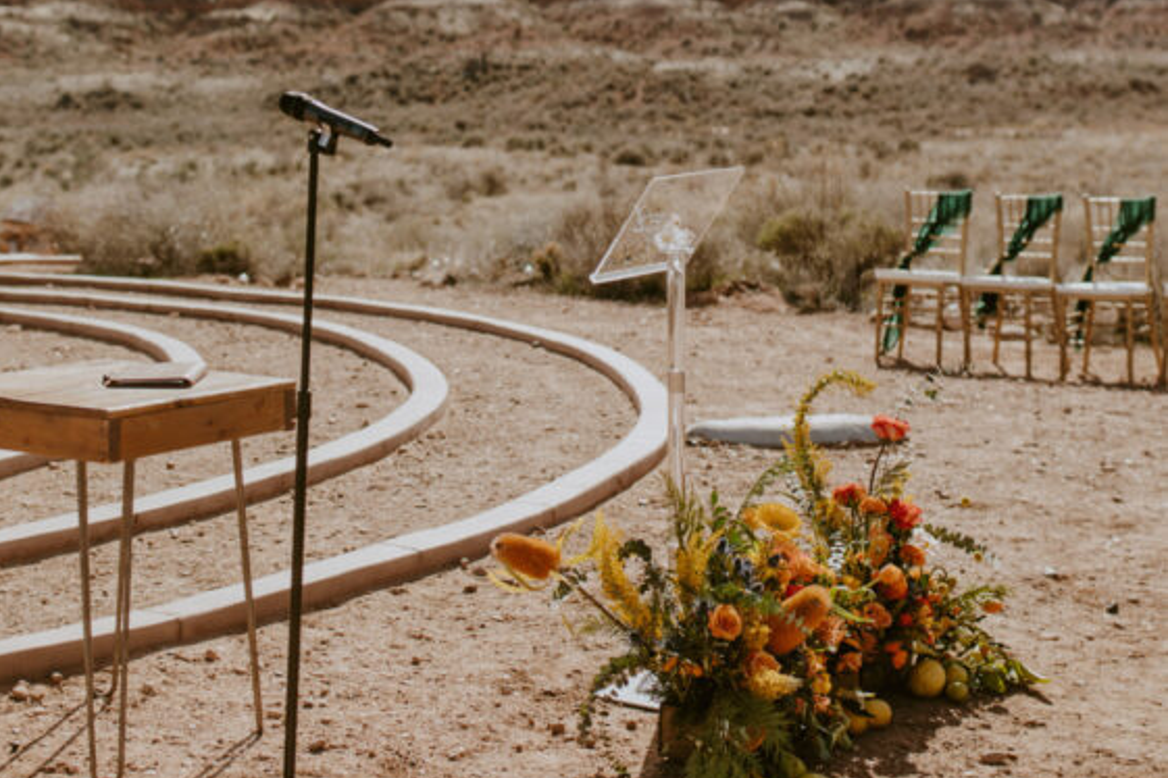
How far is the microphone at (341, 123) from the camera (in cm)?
403.3
